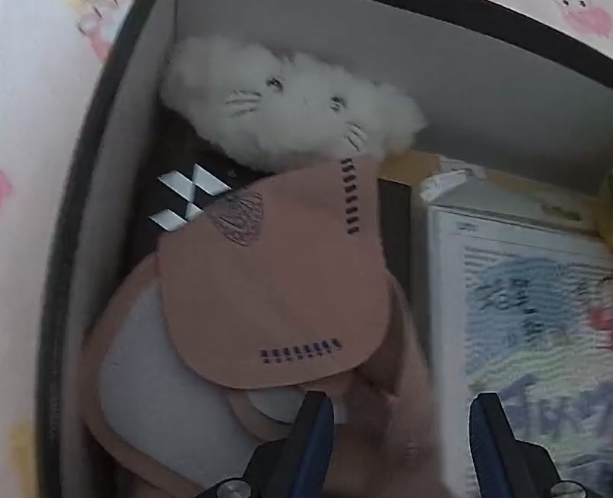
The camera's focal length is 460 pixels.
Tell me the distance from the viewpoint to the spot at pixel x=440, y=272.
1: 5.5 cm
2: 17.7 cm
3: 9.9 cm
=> 2: 17.7 cm
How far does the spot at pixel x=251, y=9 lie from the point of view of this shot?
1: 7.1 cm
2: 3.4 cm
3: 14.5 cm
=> 3: 14.5 cm
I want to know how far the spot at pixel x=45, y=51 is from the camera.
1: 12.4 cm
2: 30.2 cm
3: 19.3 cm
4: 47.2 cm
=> 3: 19.3 cm
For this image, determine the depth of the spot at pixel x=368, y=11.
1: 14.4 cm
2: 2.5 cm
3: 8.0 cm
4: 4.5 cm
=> 1: 14.4 cm
